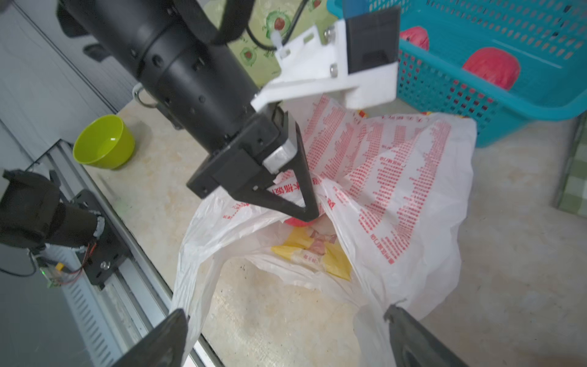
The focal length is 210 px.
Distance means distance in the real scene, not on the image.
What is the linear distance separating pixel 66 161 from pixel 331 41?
63.3cm

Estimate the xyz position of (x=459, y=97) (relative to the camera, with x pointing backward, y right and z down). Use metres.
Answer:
(-0.261, 0.216, -0.114)

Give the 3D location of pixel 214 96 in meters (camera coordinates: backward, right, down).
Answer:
(-0.118, -0.043, -0.052)

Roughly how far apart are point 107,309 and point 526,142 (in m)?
0.641

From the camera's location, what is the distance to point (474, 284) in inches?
9.25

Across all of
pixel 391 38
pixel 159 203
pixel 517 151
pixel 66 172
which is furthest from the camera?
pixel 66 172

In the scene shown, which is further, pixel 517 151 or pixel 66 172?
pixel 66 172

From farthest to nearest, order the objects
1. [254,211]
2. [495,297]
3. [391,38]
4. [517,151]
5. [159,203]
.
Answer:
[159,203]
[517,151]
[495,297]
[254,211]
[391,38]

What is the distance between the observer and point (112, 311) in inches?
12.08

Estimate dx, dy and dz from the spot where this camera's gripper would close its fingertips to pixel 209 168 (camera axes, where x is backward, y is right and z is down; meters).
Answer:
(-0.024, -0.047, -0.064)

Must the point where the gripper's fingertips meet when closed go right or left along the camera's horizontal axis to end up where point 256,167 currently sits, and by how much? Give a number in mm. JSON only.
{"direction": "left", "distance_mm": 21}

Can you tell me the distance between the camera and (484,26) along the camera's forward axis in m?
0.352

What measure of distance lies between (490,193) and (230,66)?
0.335 metres

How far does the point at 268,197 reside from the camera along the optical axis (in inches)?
6.45

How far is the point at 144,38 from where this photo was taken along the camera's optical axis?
0.342 ft

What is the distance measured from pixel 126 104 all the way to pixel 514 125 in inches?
29.74

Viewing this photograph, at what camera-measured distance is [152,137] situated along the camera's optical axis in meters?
0.439

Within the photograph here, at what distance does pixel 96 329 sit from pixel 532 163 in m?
0.644

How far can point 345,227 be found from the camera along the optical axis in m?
0.155

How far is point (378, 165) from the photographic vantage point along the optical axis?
0.185m

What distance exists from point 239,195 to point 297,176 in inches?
1.79

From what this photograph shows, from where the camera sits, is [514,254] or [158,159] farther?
[158,159]

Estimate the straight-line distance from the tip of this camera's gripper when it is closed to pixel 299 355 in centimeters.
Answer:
20.0

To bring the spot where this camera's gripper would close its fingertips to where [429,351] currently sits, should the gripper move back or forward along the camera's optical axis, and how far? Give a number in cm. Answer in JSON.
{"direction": "back", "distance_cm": 2.8}

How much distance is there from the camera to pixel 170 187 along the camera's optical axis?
380 millimetres

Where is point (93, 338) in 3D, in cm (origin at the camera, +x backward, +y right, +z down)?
(-29.8, -28.7, 19.6)

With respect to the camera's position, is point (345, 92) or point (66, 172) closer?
point (345, 92)
